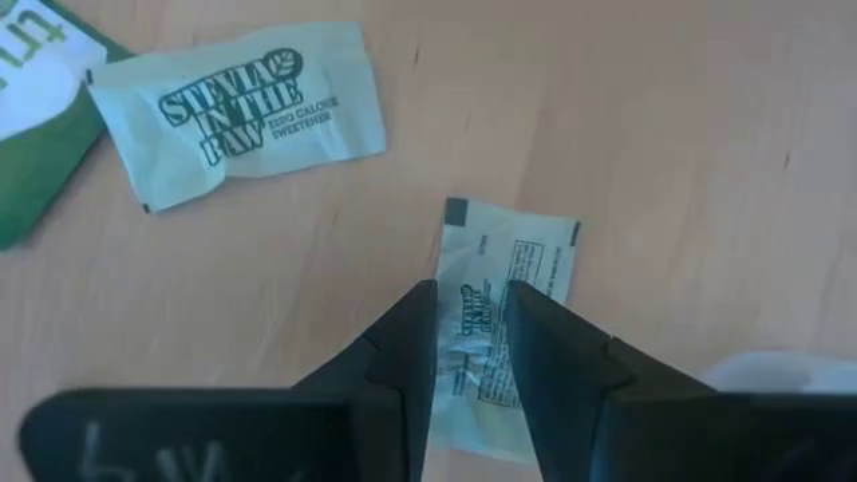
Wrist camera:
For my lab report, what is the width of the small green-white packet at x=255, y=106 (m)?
Approximately 0.031 metres
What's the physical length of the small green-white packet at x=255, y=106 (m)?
Approximately 0.059 metres
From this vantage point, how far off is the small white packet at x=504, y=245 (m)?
Approximately 0.108 metres
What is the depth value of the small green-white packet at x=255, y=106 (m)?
Approximately 0.099 metres
